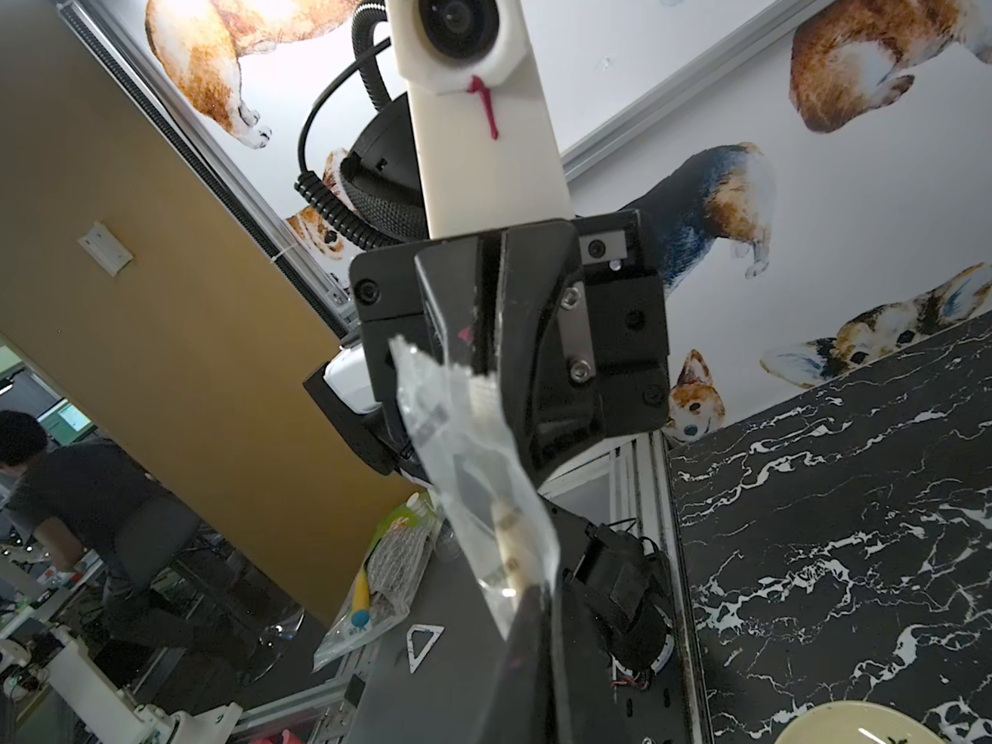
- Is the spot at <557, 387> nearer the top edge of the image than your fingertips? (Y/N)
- Y
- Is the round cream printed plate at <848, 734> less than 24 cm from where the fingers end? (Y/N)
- N
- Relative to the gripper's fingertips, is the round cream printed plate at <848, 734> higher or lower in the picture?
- lower
